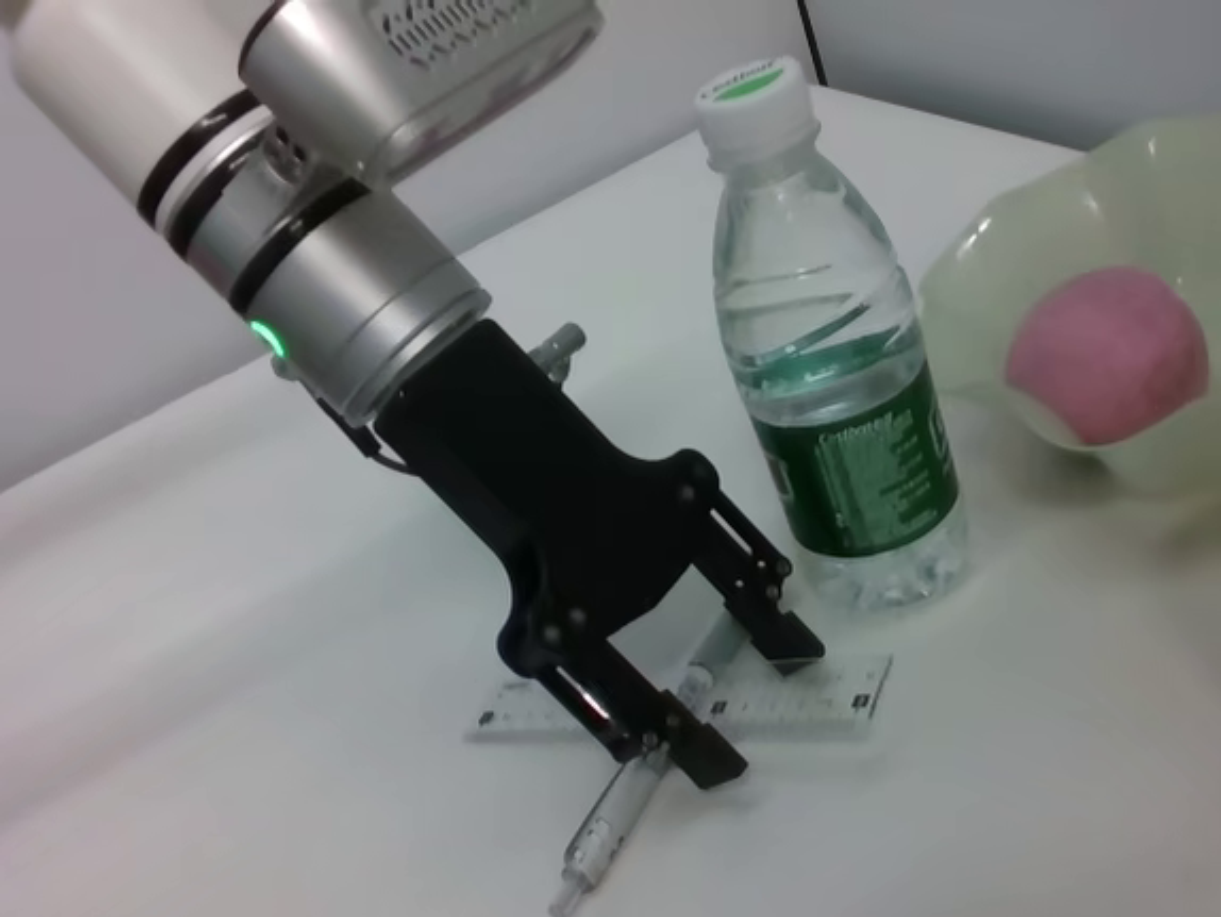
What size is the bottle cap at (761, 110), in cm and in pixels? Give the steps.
Physical span: about 3.1 cm
Opposite edges: (700, 131), (809, 94)
Apparent span = sqrt((809 - 700)^2 + (131 - 94)^2) = 115 px
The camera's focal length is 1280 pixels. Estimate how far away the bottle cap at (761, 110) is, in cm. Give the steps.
Depth = focal length * physical span / apparent span = 1280 * 3.1 / 115 = 34.5 cm
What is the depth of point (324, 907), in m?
0.41
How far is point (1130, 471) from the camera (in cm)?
41.3
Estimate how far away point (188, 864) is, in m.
0.45
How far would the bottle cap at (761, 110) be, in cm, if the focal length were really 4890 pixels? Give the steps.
Depth = focal length * physical span / apparent span = 4890 * 3.1 / 115 = 131.8 cm
